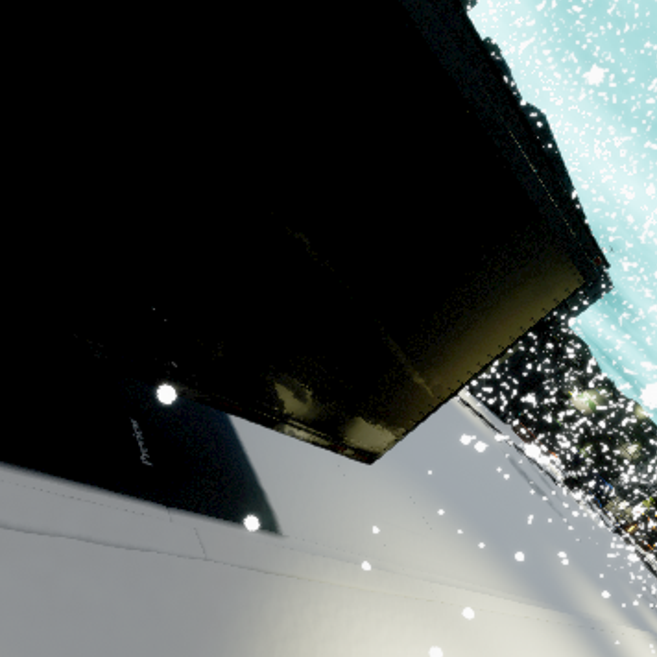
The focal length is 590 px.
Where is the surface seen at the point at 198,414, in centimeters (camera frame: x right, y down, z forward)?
(-166, 111, 728)

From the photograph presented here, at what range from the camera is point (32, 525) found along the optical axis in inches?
134

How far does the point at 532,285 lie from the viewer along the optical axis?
5452 mm

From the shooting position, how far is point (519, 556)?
36.7ft

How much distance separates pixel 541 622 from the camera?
40.8 ft

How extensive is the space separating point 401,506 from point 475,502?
7248 mm

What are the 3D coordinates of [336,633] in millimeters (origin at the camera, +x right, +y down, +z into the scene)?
(91, 3018, 5487)

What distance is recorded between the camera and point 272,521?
674 cm

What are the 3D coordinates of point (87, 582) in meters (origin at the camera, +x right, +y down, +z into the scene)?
(-1.57, 1.66, 3.48)

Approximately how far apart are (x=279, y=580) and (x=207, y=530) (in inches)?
38.1

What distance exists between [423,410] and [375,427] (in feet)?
1.76

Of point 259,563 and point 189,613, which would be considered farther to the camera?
point 259,563

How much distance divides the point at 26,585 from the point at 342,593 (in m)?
3.94

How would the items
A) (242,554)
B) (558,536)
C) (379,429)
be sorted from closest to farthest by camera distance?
1. (242,554)
2. (379,429)
3. (558,536)

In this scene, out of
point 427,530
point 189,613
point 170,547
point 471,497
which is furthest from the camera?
point 471,497

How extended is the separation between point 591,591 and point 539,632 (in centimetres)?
1413

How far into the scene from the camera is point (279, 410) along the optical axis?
16.4 ft

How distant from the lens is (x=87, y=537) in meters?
3.73

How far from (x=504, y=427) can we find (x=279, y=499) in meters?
45.4

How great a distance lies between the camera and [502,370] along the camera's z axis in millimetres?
46420

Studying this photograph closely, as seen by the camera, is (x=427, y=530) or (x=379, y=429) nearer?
(x=379, y=429)

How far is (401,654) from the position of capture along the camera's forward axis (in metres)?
6.27

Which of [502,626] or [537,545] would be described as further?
[537,545]
